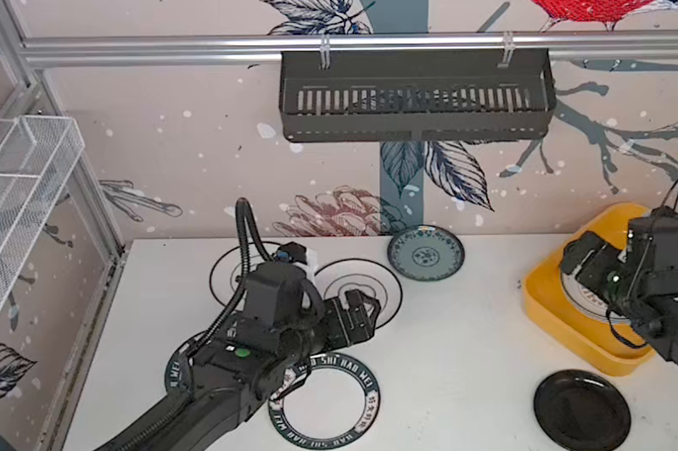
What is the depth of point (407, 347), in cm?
108.3
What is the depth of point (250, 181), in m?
1.17
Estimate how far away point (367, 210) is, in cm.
121.8
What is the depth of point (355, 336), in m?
0.78
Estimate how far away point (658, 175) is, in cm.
115.9
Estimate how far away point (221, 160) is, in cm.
112.8
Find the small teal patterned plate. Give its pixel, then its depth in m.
(420, 253), 1.209 m
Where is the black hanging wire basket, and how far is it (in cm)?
(349, 97), 107.8 cm
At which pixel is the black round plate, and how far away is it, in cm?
(575, 409), 118.2 cm
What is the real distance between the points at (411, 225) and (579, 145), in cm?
34.4
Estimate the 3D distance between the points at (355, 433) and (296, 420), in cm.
9.7
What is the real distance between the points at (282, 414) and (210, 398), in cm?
41.6
